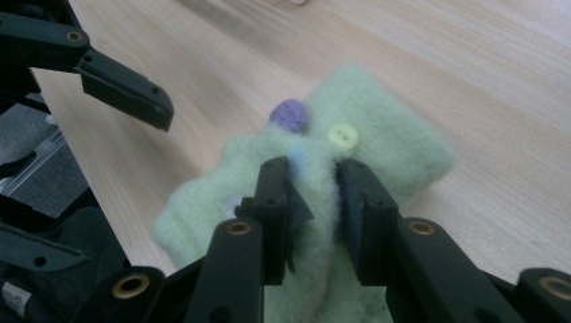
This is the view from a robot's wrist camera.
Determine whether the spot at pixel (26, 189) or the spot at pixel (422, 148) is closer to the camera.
The spot at pixel (422, 148)
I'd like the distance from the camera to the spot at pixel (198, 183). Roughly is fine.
9 cm
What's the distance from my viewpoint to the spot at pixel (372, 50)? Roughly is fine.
17 cm
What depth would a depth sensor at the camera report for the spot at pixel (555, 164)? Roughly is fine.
12 cm
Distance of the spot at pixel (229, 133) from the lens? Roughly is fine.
17 cm
